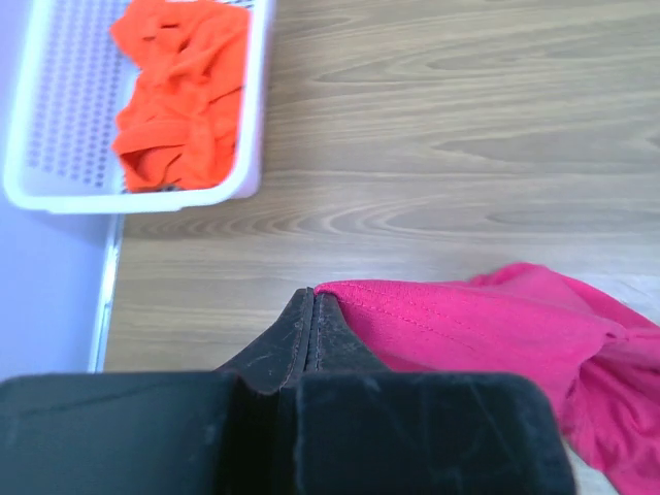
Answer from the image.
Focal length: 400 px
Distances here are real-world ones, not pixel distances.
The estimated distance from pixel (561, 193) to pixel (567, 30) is 169 mm.
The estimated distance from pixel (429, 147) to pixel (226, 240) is 236 mm.
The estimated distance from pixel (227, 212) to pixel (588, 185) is 361 mm.
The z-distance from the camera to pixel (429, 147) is 407 mm.
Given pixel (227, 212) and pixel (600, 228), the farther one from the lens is pixel (227, 212).
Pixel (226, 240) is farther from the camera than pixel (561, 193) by 72 mm.
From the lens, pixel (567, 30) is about 396 mm away.
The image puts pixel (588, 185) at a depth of 366 mm.
